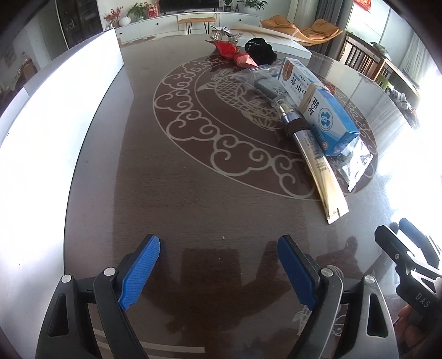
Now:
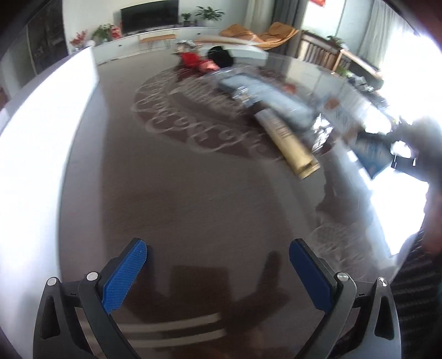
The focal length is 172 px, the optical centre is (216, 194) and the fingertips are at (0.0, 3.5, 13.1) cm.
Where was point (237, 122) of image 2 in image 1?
[270, 139]
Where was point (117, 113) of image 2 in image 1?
[138, 108]
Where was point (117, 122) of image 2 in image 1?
[136, 119]
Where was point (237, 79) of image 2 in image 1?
[275, 81]
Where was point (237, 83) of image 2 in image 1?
[275, 87]
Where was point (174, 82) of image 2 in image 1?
[205, 75]
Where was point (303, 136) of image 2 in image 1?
[340, 167]
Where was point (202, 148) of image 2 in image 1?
[227, 170]
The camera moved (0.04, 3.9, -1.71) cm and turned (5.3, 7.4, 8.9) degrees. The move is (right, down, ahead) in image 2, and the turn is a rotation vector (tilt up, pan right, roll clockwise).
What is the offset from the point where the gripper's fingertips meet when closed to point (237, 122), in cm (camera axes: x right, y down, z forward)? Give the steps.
Same point in image 1: (270, 139)
Lens distortion: small
Corrected for the turn = (270, 139) rotated by (-5.3, -7.4, -8.9) degrees = (238, 152)
Shift in y = 152 − 122 = 30 px
Pixels from centre = 152 − 194 = -42 px
Depth = (focal length × move down − pixels from centre × move ahead) / shift = (172 × 3.9 − (-42) × (-1.71)) / 30 = (670.8 − 71.82) / 30 = 598.98 / 30 = 20.0 cm
Right of the camera ≈ 2.6 cm
Down from the camera ≈ -8.9 cm
Offset = (right, down, depth) − fingertips = (2.6, -8.9, 20.0) − (0.0, 3.5, 13.1) = (2.6, -12.4, 6.9) cm
If I closed now, would that point be between the fingertips? no
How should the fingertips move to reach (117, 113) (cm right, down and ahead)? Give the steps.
Same point in image 1: (138, 108)
Lens distortion: too large to triangulate
Depth by eye ≈ 19.3 cm
Right of the camera ≈ -13.8 cm
Down from the camera ≈ -11.3 cm
Offset = (right, down, depth) − fingertips = (-13.8, -11.3, 19.3) − (0.0, 3.5, 13.1) = (-13.8, -14.8, 6.2) cm
If I closed now, would that point be between the fingertips? no
